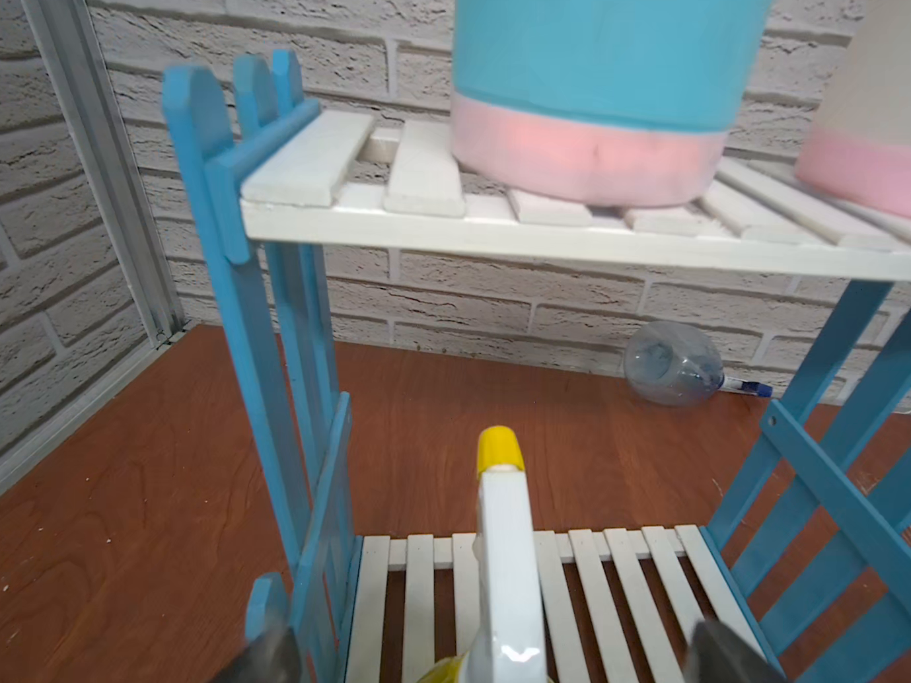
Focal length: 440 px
- How far apart sideways are the gripper tips and the shelf rack at (272, 193), and in what direction? Round it.
- left by 5 centimeters
- How far to go forward till I'm level with the light-blue container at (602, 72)? Round it.
- 5 centimeters
- sideways offset the light-blue container vs gripper
Round it.
- right by 2 centimeters
- How far forward until the jaws are level with the shelf rack at (272, 193)? Round it.
- 5 centimeters
